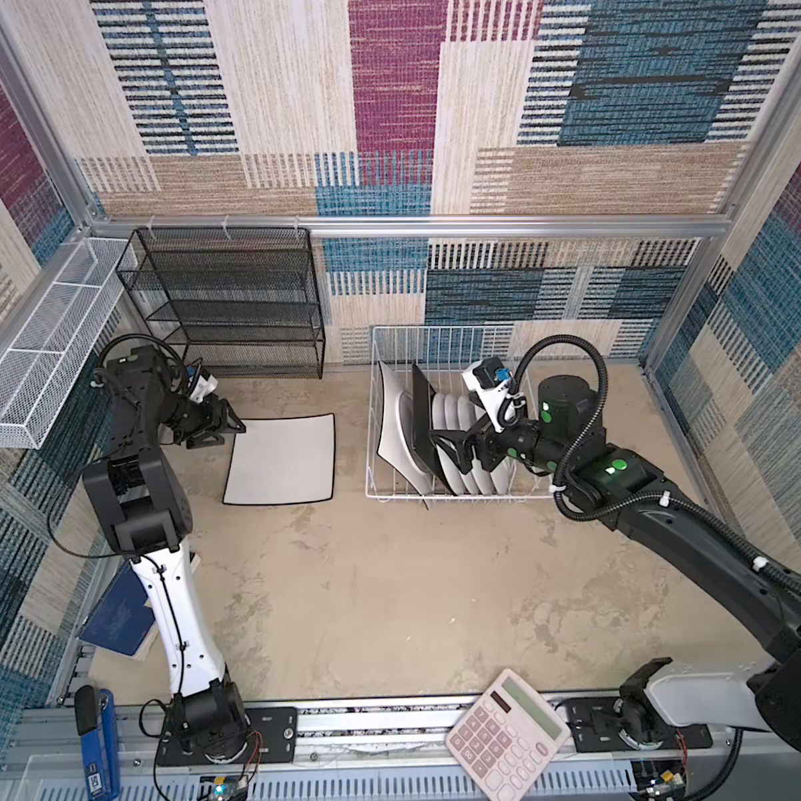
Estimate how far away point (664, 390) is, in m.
1.219
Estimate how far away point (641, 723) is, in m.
0.654
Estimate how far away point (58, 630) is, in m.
0.859
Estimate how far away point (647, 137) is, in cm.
86.1
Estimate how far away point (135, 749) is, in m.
0.740
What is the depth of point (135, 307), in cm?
110.2
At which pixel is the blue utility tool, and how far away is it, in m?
(95, 709), 0.744 m
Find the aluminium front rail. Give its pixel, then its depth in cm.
(376, 750), 73.9 cm
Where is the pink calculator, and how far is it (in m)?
(508, 739), 0.724 m
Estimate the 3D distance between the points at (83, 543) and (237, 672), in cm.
38.1
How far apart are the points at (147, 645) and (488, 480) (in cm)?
62.7
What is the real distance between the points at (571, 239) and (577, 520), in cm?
68.5
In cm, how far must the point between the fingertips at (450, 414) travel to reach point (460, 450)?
10.4
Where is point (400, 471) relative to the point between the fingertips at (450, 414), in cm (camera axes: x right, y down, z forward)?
-7.4, 9.5, 9.6
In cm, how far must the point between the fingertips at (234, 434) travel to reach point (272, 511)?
16.7
